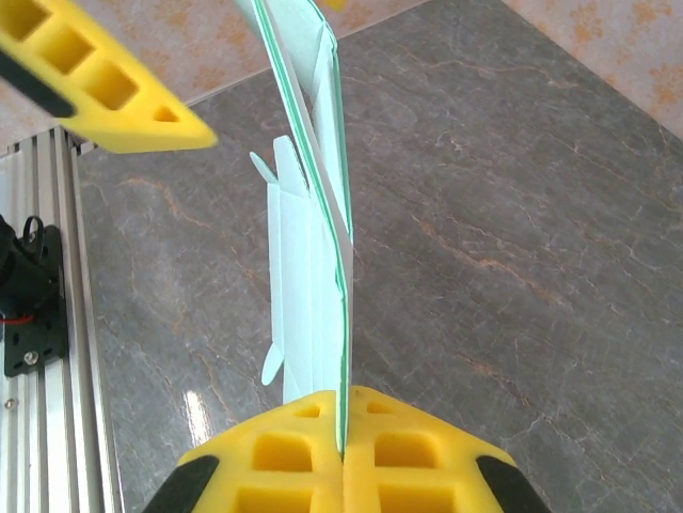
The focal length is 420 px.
Estimate depth: point x=1, y=355.
Answer: Approximately 18.7in
Is it point x=565, y=369 or point x=418, y=56 that's farther from the camera?
Answer: Point x=418, y=56
Estimate, in the real 3D scene, the distance from point x=471, y=359 to point x=565, y=369.
Answer: Approximately 3.3in
